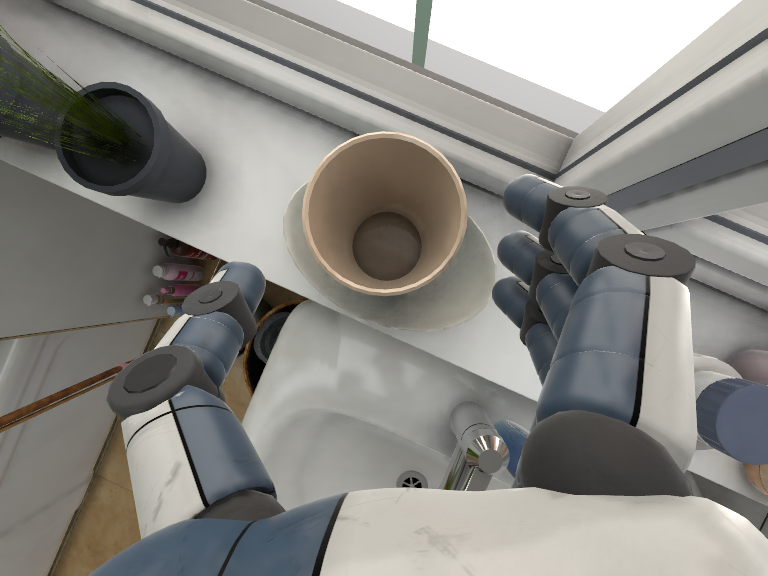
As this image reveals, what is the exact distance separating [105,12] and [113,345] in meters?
1.079

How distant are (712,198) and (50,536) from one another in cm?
195.9

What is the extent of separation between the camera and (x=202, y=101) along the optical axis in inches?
12.97

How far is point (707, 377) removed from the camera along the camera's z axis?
25.3 cm

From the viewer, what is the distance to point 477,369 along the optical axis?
321mm

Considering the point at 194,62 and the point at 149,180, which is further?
the point at 194,62

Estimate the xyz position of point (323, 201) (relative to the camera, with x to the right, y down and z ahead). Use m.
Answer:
(-0.032, -0.046, 0.168)

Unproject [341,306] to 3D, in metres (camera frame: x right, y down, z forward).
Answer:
(-0.035, 0.015, 0.258)

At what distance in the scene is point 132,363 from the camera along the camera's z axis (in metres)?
0.088

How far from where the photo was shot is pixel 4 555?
3.212 ft

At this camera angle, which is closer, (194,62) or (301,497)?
(194,62)

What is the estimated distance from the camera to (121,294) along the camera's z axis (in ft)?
2.829

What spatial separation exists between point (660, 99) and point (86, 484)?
6.081ft

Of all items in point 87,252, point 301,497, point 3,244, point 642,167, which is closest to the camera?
point 642,167

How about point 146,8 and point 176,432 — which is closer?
point 176,432

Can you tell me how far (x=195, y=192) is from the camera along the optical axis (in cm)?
32.5

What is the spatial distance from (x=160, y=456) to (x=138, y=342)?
139.5cm

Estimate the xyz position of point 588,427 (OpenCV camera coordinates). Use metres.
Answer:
(0.026, 0.018, 0.040)

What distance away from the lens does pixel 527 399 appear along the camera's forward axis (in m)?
0.403

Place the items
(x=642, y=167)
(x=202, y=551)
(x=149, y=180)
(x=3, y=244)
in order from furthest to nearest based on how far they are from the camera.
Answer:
(x=3, y=244), (x=149, y=180), (x=642, y=167), (x=202, y=551)

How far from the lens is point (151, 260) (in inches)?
35.92

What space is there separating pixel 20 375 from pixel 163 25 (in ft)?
3.182

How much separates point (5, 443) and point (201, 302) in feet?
4.079
